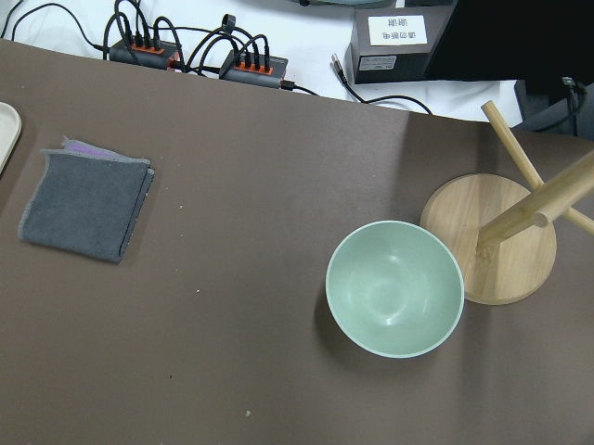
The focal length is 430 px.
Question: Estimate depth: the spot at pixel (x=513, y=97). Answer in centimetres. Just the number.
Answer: 66

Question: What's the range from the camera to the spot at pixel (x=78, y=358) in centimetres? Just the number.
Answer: 46

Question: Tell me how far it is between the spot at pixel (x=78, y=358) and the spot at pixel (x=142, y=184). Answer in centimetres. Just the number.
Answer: 20

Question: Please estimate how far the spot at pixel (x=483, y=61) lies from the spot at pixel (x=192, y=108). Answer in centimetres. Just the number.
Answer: 35

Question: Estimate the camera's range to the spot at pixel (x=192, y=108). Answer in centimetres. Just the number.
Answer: 54

